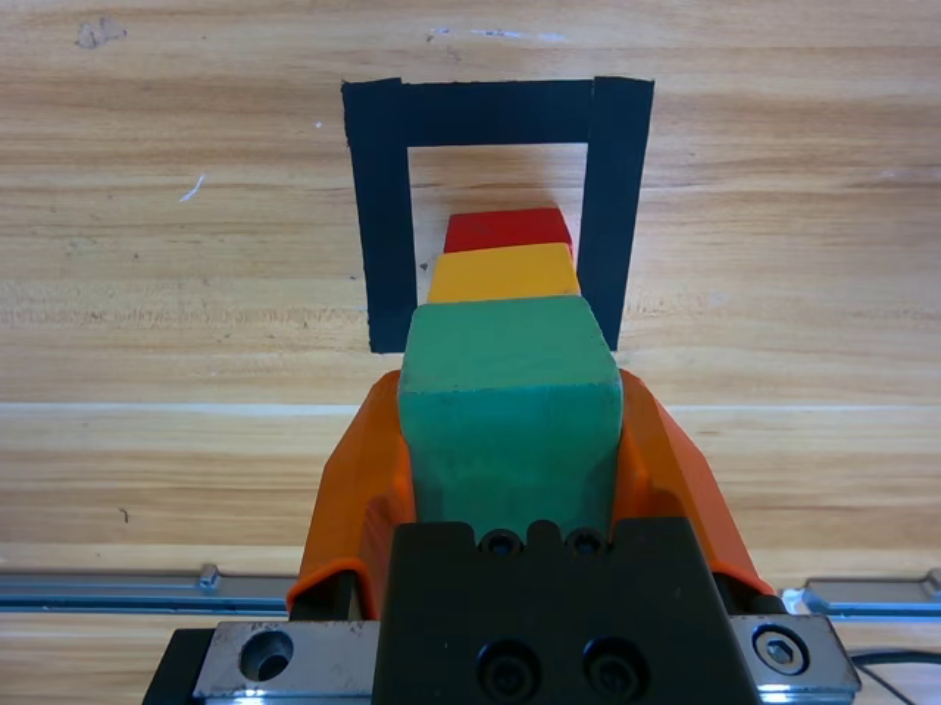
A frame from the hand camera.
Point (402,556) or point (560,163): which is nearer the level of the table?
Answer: point (560,163)
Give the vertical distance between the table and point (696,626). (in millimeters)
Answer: 167
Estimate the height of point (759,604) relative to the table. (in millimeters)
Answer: 155
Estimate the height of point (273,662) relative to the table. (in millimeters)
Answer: 163
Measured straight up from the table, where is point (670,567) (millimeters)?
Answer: 158
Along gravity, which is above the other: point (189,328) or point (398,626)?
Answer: point (398,626)
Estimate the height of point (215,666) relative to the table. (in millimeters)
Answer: 166
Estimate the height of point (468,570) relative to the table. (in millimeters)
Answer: 159
